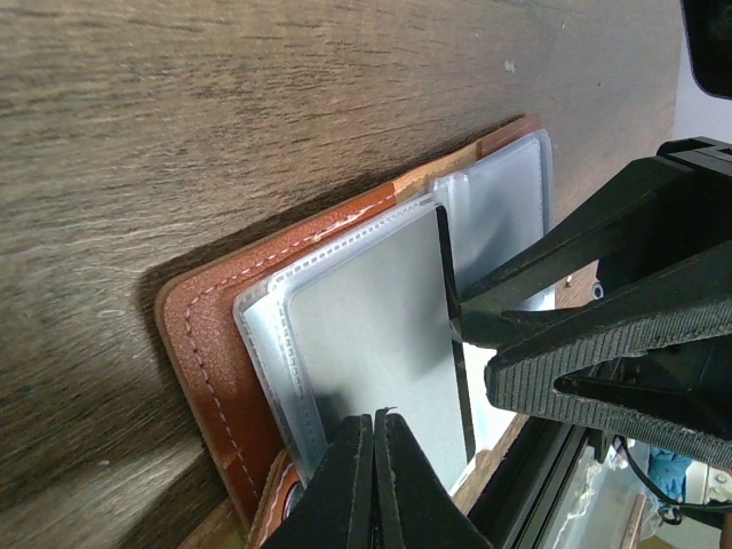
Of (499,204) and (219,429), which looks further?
(499,204)

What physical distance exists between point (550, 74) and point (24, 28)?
0.18m

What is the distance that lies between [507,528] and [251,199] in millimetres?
206

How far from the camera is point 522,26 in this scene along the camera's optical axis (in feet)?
0.52

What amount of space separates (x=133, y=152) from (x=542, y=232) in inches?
5.94

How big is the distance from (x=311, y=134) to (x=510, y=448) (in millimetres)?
202

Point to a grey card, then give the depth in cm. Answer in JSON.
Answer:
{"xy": [366, 332], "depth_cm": 9.7}

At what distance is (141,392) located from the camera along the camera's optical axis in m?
0.07

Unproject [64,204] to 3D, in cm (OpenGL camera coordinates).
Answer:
(-3.9, 0.9, -5.6)

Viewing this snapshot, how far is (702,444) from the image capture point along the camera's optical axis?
4.37 inches

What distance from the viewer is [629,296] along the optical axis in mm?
100

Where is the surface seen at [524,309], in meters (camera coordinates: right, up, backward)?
(0.053, -0.011, -0.156)

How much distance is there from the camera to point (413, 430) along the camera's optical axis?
11.5cm

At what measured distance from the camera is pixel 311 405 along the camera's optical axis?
85 mm

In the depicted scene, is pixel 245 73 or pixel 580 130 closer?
pixel 245 73

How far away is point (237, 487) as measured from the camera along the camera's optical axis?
0.08 metres

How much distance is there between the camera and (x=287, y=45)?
0.262 feet
